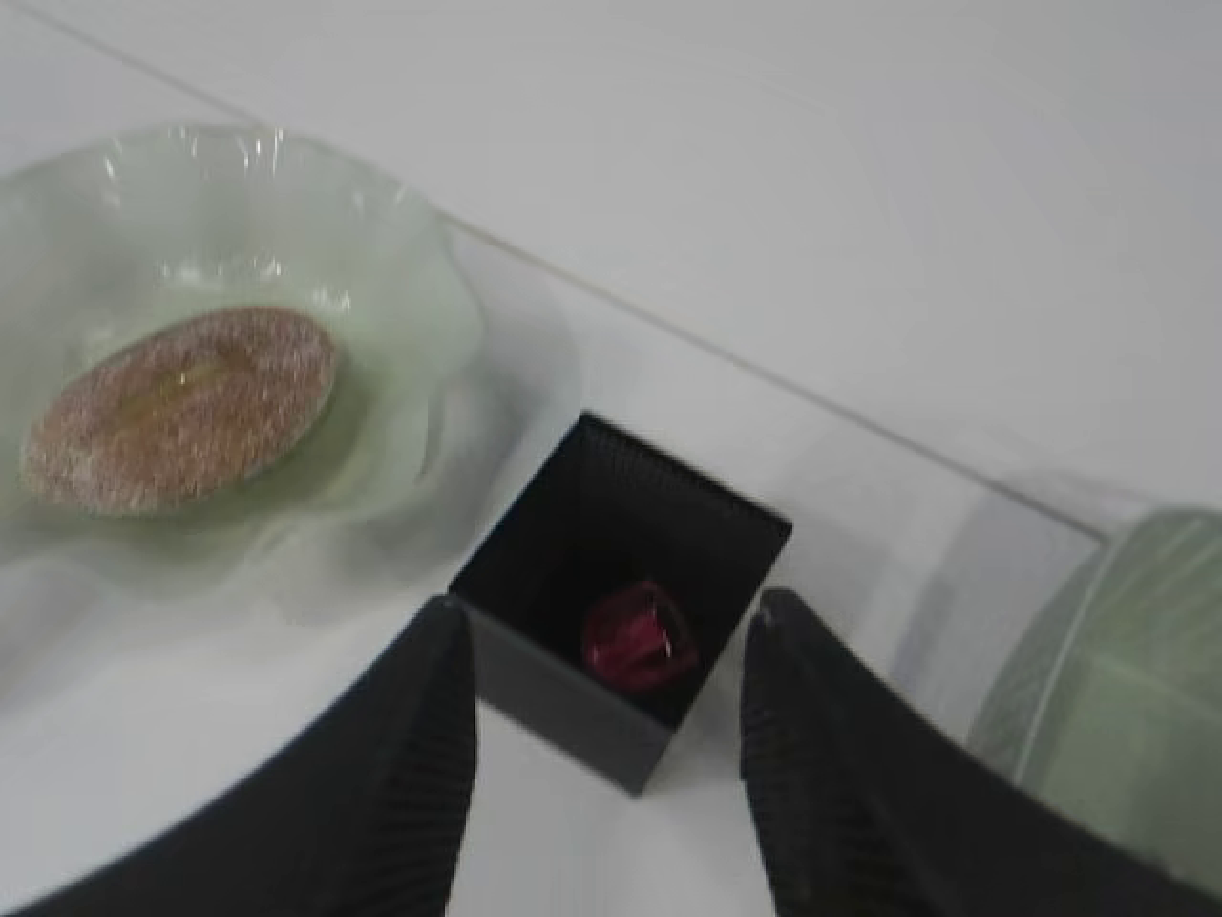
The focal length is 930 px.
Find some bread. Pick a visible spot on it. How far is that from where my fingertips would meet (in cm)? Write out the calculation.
Where the fingertips would meet: pixel (605, 618), depth ≈ 12.1 cm
Bread: pixel (205, 402), depth ≈ 32.7 cm
Ahead = object depth − fingertip depth = 32.7 − 12.1 = 20.6 cm
Right of the fingertips ≈ -14.1 cm
Down from the fingertips ≈ -3.2 cm
Distance = √(ahead² + right² + down²) = √(20.6² + (-14.1)² + (-3.2)²) = 25.2 cm
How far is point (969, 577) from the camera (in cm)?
37.6
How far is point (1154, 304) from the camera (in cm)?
45.9
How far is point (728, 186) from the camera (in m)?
0.48
